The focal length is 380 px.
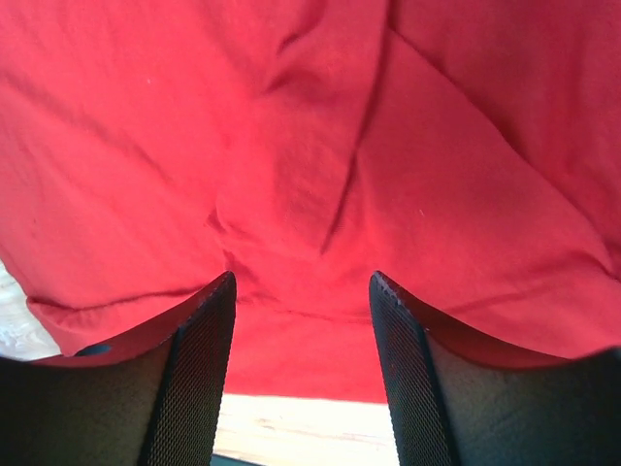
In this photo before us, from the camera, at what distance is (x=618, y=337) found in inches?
6.24

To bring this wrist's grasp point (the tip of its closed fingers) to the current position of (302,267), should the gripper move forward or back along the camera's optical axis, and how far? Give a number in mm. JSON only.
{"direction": "forward", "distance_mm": 77}

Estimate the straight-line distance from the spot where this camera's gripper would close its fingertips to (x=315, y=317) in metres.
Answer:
0.098

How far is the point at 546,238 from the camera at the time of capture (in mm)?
153

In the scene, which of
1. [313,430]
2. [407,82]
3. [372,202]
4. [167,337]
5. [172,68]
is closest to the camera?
[167,337]

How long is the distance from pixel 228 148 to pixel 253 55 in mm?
53

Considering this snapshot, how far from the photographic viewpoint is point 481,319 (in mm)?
185

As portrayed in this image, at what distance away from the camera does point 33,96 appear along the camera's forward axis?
27.7cm

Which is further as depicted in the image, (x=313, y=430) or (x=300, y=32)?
(x=313, y=430)

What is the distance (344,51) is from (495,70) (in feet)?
0.196

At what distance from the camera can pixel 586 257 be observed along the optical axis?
149mm

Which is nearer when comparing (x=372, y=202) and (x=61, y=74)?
(x=372, y=202)

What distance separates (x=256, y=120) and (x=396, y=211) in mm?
85

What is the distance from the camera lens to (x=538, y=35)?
12.6cm

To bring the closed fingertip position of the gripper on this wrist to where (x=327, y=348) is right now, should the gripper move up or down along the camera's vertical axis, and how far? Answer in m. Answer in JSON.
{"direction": "down", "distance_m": 0.057}

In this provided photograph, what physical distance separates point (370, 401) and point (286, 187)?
0.510 ft

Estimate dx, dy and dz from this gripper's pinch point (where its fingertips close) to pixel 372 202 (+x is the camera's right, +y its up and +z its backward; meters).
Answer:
(0.033, 0.034, -0.035)

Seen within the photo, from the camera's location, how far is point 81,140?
27.3cm

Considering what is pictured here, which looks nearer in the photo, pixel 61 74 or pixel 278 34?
pixel 278 34

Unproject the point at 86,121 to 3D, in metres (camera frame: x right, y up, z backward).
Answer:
(-0.154, 0.077, -0.260)

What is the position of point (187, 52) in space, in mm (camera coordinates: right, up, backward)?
(-62, 94, -196)

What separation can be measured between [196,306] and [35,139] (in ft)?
0.943

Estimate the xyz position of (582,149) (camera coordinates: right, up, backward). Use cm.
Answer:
(10.0, 2.9, -13.4)

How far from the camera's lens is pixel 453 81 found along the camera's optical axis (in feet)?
0.472

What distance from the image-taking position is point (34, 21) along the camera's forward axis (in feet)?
0.792

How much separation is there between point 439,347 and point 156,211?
236mm

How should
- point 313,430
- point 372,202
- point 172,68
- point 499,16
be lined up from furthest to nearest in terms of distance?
point 313,430 > point 172,68 > point 372,202 > point 499,16
